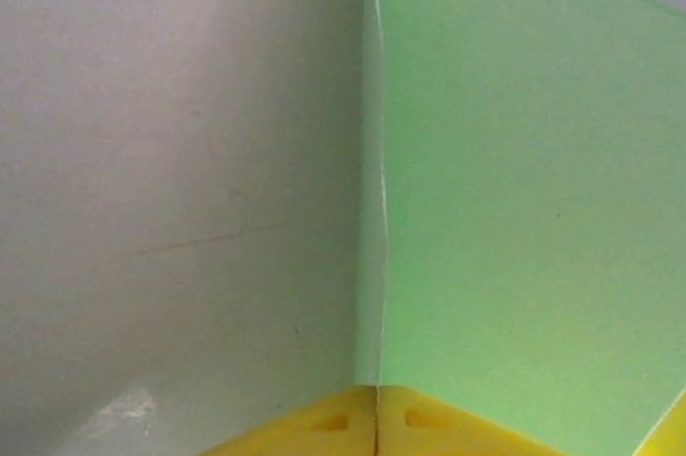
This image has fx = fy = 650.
The left-right offset of the green paper located at (598, 169) with respect to the end effector is 36 millimeters to the right.
Per the wrist feed, pointing the jaws at the green paper located at (598, 169) needs a move up.
The distance from the camera to the green paper located at (598, 169) is 106 millimeters.
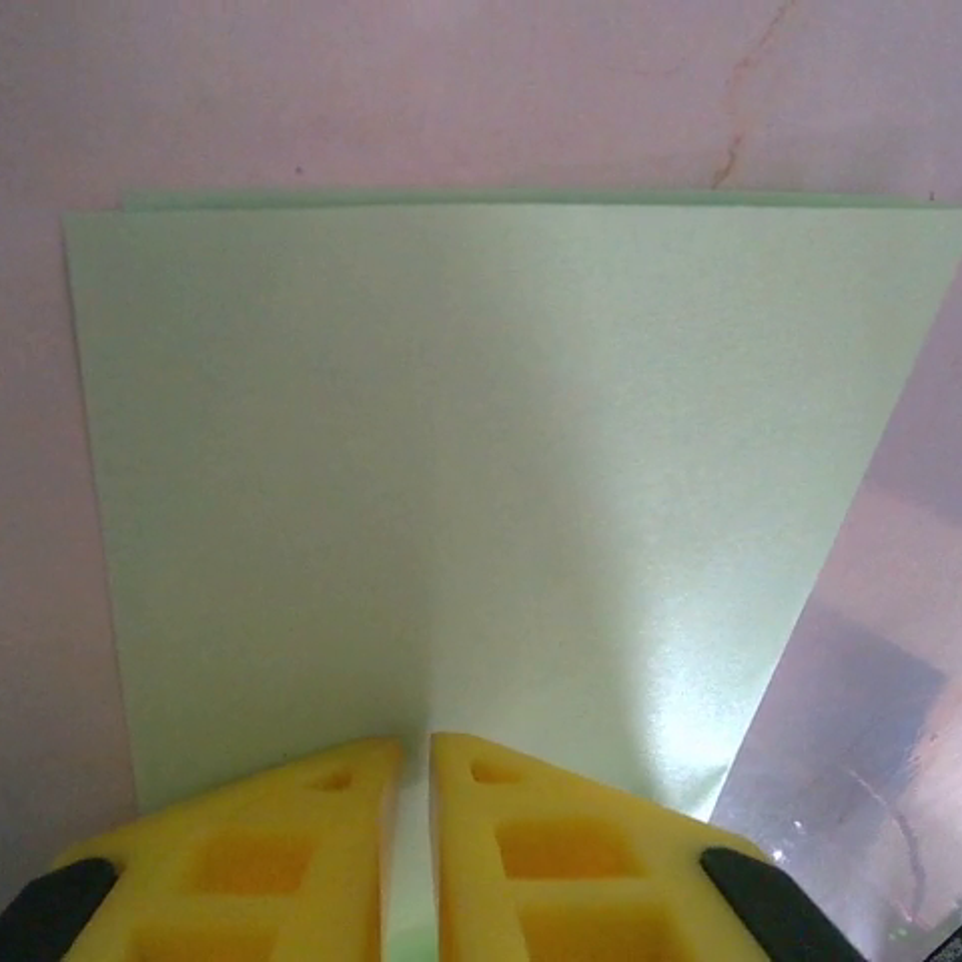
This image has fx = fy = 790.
The left-right offset of the paper located at (504, 471) with respect to the end effector is 10 millimeters to the right.
Per the wrist feed, pointing the jaws at the paper located at (504, 471) needs a move up.
The distance from the camera to the paper located at (504, 471) is 83 millimeters.
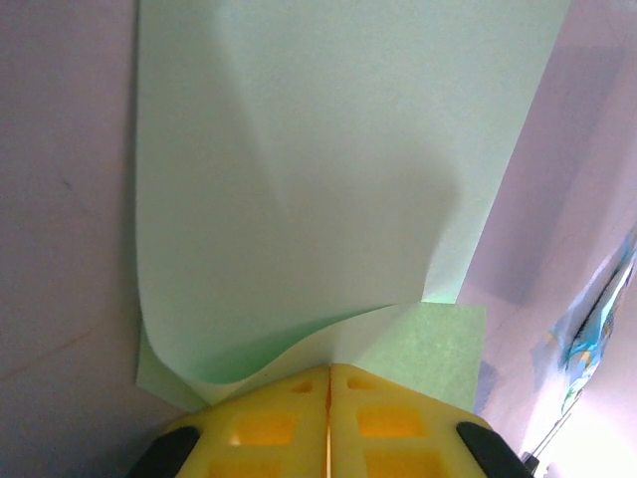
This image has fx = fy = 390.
The left-right offset of the paper located at (421, 346) with respect to the end effector is 27 millimeters to the right.
The distance from the camera to the paper located at (421, 346) is 111 millimeters.
